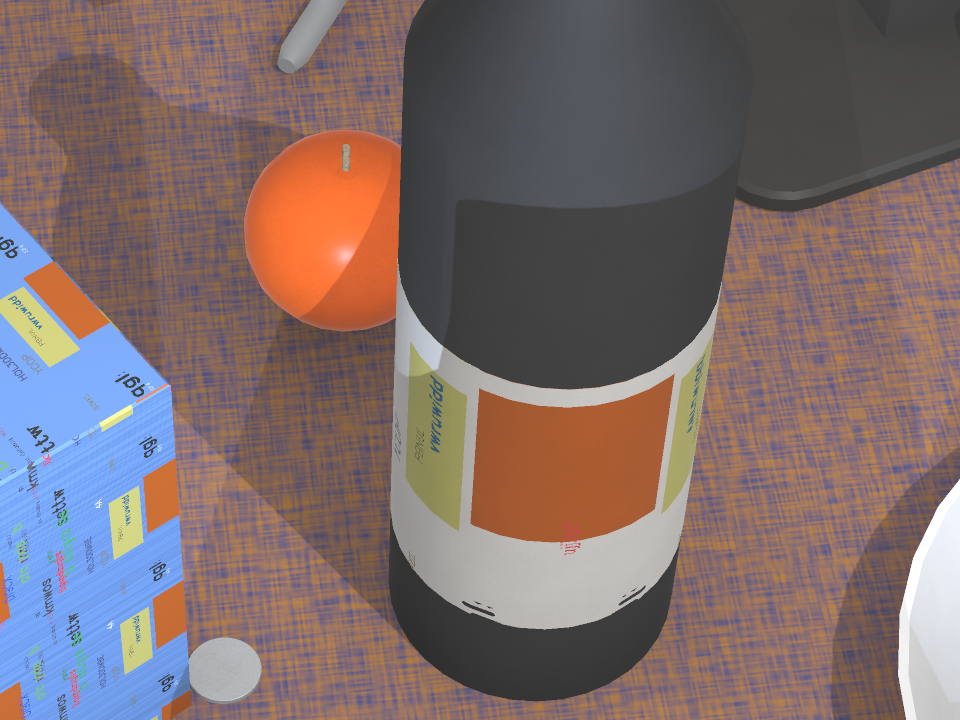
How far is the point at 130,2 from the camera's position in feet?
3.632

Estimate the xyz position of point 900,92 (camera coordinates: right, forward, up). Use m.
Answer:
(0.147, 1.081, 0.093)

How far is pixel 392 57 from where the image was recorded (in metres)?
1.095

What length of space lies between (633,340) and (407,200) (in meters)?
0.069

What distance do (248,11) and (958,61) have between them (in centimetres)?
25.3

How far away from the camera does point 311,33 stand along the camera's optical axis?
1.088 metres

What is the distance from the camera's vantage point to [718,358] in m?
1.018

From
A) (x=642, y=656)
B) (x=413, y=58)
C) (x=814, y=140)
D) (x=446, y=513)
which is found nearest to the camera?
(x=413, y=58)

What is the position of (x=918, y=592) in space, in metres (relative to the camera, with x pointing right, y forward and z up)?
(0.129, 0.911, -0.068)

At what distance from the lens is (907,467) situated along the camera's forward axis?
99.4 centimetres

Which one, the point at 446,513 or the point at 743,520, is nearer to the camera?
the point at 446,513

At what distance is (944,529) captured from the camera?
0.927 metres

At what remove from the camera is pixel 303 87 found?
3.559 feet

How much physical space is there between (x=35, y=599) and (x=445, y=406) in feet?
0.398

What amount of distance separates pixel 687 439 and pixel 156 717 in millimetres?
182

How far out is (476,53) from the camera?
74.9 centimetres

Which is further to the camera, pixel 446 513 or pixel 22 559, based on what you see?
pixel 446 513

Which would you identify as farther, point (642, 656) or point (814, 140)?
point (814, 140)

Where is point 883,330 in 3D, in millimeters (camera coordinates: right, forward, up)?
(134, 1028, 10)

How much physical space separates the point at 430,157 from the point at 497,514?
0.432 ft

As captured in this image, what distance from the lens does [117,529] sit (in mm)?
833

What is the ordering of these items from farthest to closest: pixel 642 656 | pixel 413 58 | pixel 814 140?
pixel 814 140
pixel 642 656
pixel 413 58

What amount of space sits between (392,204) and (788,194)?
0.494 ft
